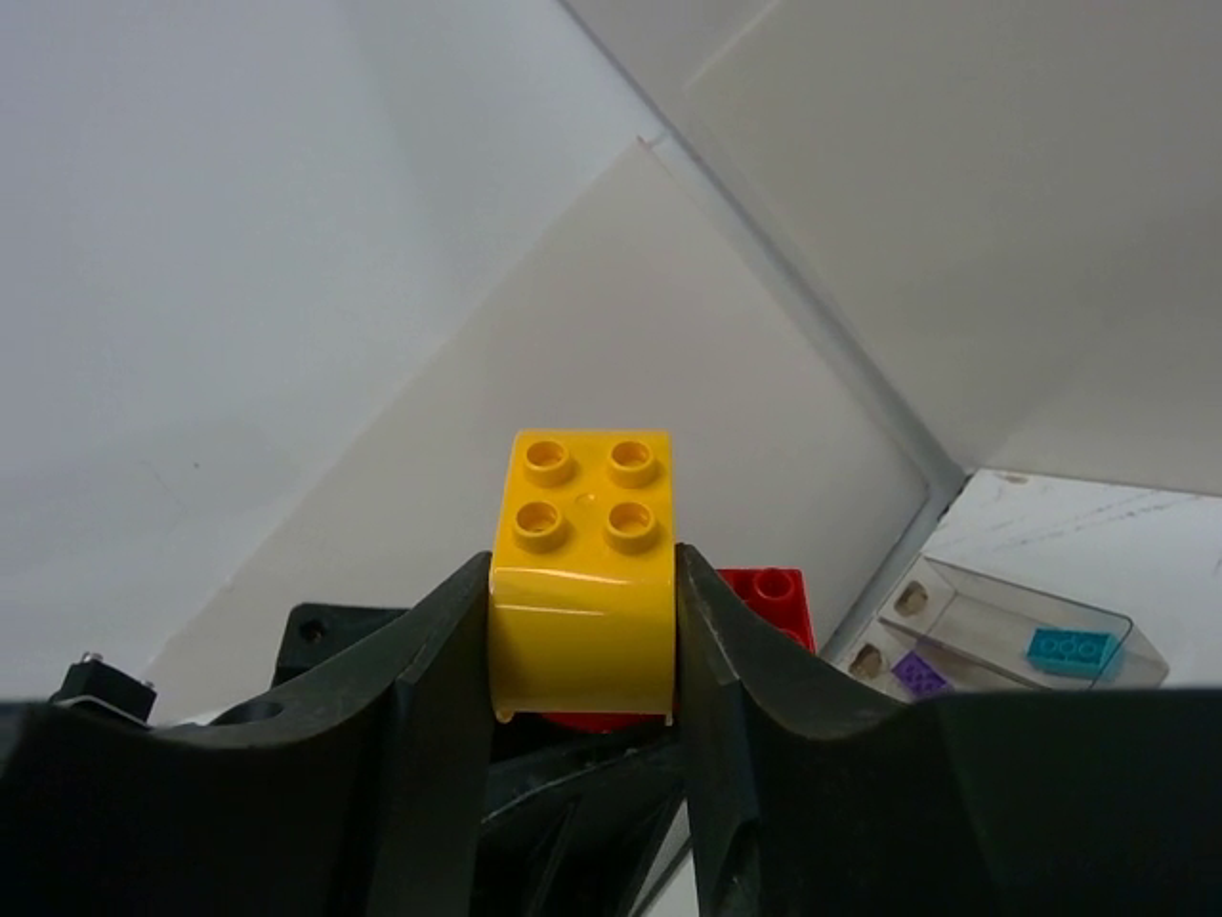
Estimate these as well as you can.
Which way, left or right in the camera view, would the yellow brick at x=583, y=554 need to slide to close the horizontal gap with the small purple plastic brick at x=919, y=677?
right
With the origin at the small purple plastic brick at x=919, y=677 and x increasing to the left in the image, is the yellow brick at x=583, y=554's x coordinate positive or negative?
positive
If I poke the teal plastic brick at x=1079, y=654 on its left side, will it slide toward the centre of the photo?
no
